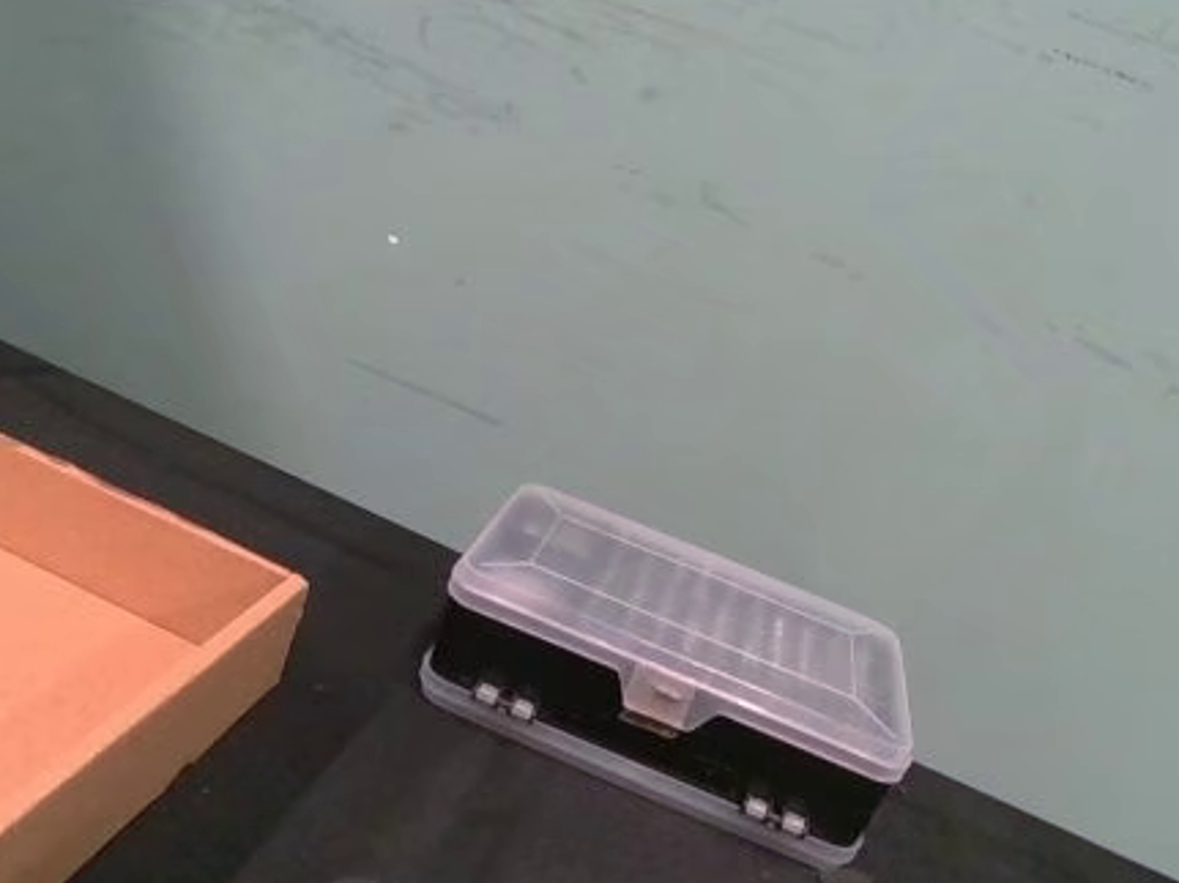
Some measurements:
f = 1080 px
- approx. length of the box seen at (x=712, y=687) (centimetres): 15.1
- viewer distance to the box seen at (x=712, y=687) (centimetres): 33.1
